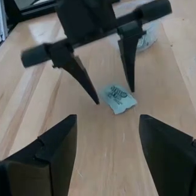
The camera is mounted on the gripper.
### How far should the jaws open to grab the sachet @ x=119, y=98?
That'd be about 1.3 inches.

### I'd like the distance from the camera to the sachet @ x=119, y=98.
10.7 inches or so.

